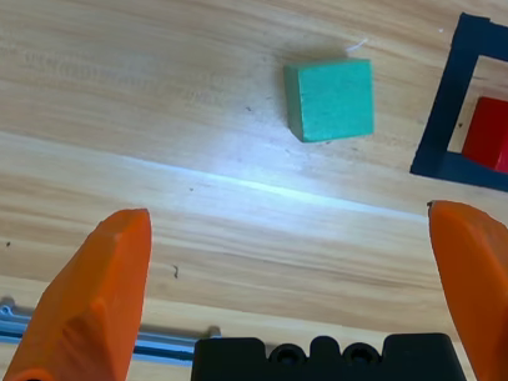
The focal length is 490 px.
Where along the depth axis is the green cube, counting from the camera, in meters? No need to be exact.

About 0.26 m

For a two-finger grasp, how wide is the green cube, in meters? No need to be exact.

About 0.05 m

